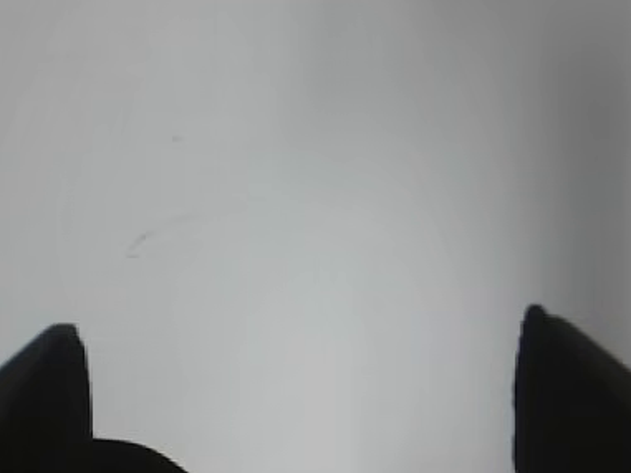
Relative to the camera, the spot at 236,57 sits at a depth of 36 cm.
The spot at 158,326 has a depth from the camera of 38 cm.
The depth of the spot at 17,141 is 37 cm.
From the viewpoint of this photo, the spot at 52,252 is 38 cm away.
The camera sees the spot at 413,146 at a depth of 36 cm.
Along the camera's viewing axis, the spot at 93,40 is 37 cm out.
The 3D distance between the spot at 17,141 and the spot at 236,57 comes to 11 cm.
